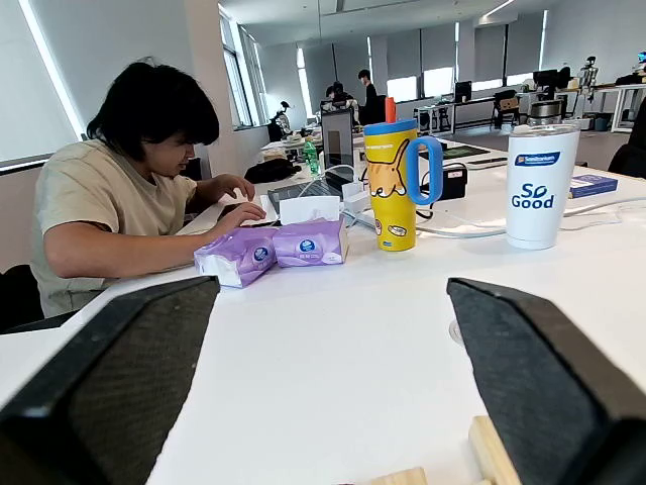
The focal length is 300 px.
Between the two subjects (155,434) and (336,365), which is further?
(336,365)

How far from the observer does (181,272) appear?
596 mm

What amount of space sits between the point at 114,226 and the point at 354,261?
503mm

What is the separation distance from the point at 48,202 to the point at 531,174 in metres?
0.826

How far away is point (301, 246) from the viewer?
526mm

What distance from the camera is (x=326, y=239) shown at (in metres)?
0.515

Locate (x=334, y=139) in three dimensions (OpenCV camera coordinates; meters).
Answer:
(0.017, -0.420, 1.028)

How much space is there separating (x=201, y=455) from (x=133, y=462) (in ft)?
0.738

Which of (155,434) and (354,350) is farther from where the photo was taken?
(354,350)

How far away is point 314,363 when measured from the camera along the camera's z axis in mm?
319

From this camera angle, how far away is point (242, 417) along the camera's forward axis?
10.67 inches

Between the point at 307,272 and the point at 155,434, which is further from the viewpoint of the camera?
the point at 307,272

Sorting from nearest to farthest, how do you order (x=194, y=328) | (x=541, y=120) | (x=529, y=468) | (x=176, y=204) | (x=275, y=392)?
(x=529, y=468), (x=194, y=328), (x=275, y=392), (x=541, y=120), (x=176, y=204)

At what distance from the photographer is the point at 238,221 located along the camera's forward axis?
710 mm

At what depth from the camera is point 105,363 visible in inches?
2.10

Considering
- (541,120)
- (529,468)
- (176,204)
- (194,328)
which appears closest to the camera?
(529,468)

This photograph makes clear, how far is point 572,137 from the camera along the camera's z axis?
0.395 meters

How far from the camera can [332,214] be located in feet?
1.769

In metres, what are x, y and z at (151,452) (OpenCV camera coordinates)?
(-0.038, 0.040, 0.065)

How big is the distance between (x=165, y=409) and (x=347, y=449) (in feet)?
0.657

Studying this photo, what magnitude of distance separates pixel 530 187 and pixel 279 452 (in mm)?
459

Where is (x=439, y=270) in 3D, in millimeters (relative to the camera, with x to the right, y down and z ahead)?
(166, 8, 460)

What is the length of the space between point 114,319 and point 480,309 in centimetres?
8.2
